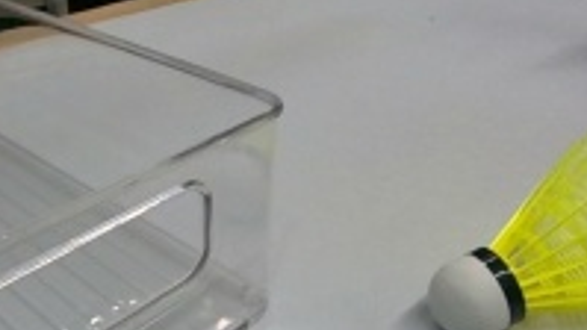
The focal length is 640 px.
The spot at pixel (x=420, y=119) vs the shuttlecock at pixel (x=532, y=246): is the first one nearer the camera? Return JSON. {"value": false}
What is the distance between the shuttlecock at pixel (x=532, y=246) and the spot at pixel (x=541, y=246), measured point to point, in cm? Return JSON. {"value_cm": 0.3}
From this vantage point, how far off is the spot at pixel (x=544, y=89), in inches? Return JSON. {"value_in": 16.3}
